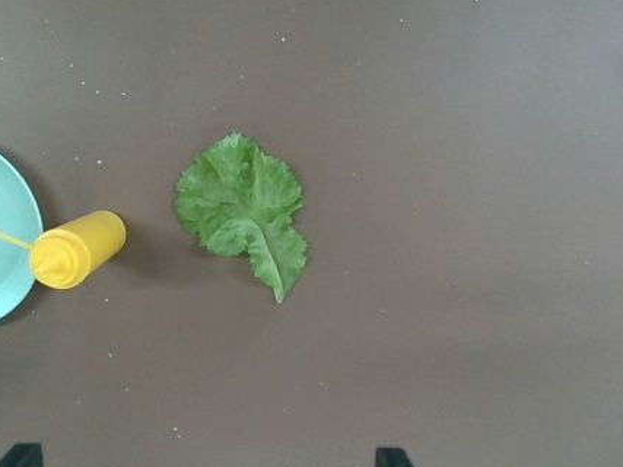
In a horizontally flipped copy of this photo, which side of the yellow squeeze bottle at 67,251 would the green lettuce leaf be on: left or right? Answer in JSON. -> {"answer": "left"}
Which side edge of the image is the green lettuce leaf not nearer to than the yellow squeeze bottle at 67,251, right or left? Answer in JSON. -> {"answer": "left"}
